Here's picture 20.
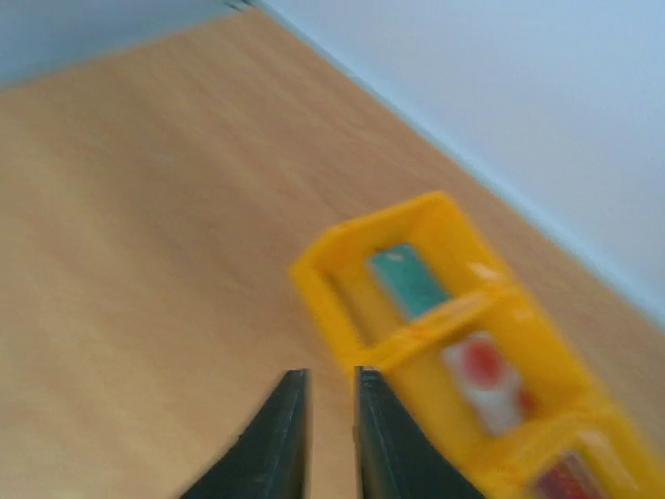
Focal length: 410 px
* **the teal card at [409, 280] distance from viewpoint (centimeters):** 44.1
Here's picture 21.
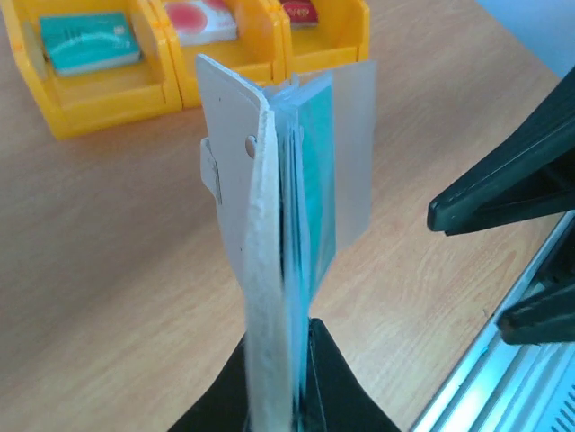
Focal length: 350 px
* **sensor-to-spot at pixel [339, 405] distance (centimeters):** 5.6
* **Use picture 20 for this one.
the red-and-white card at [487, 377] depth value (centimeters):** 39.4
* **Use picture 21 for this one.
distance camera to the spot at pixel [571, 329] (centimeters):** 8.6
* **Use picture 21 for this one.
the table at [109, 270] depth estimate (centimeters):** 30.8
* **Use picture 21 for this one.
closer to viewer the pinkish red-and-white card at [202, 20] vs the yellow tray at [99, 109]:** yellow tray
